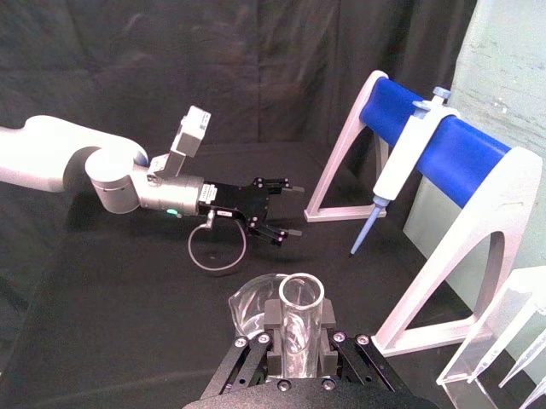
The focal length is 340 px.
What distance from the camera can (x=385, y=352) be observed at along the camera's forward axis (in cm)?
41.2

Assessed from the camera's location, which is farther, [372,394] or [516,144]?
[516,144]

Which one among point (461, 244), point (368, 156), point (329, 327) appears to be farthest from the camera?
point (368, 156)

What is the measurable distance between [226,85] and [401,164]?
542 mm

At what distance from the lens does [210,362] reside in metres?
0.397

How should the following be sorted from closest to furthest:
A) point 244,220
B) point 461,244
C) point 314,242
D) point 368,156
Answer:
point 461,244 < point 244,220 < point 314,242 < point 368,156

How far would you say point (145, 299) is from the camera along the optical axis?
463mm

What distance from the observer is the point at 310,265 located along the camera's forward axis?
55.1 cm

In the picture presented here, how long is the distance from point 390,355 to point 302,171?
18.34 inches

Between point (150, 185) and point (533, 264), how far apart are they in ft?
2.515

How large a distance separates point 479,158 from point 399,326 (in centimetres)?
20.8

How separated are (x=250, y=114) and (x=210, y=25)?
0.223m

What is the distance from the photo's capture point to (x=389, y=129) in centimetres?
46.2

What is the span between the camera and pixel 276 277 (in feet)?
1.169

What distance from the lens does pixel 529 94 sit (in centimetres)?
66.2

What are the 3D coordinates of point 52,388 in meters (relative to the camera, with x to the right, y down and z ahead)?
(-0.238, 0.200, 0.361)

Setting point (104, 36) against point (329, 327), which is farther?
point (104, 36)

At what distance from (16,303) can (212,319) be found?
0.967m

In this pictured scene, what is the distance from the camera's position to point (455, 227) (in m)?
0.328

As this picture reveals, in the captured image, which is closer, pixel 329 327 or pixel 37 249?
pixel 329 327

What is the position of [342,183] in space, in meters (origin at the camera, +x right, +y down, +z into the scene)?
(0.159, -0.049, 0.760)

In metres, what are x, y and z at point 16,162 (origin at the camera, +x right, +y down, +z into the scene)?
(-0.330, -0.055, 0.430)

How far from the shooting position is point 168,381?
37.6cm
